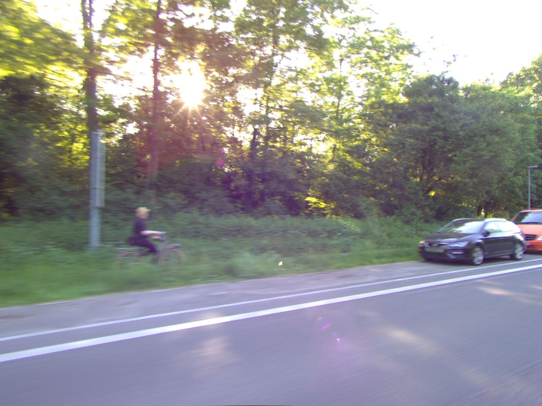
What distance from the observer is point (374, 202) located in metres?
21.6

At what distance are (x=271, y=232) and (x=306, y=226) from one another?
2.18 meters

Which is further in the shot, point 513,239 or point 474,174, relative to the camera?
point 474,174

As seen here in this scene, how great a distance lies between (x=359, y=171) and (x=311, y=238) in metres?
7.65

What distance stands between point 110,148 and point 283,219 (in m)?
9.40

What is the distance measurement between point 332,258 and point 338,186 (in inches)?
445

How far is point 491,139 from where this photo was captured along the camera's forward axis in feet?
63.1

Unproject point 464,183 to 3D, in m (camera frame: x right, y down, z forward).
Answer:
(11.71, -1.14, 20.76)

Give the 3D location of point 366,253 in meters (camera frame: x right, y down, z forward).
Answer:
(3.27, 1.67, 11.57)

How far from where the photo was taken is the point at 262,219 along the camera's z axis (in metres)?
15.7

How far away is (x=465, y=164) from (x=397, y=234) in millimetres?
5369

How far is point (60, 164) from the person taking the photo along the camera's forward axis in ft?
60.4

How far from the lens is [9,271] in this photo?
8.85 meters

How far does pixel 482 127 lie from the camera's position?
20.3 meters

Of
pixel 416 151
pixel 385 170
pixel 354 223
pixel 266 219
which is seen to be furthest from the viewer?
pixel 385 170

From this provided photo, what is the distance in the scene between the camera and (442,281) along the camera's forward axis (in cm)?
748

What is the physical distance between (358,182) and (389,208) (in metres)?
3.25

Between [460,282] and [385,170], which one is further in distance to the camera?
[385,170]

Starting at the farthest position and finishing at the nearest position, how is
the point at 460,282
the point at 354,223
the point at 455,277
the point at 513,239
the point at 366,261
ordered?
1. the point at 354,223
2. the point at 513,239
3. the point at 366,261
4. the point at 455,277
5. the point at 460,282

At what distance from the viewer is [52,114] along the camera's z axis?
2031cm

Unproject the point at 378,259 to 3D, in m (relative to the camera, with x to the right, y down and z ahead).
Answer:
(3.53, 1.79, 11.15)

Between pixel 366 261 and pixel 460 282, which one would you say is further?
pixel 366 261

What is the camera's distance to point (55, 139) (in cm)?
2470
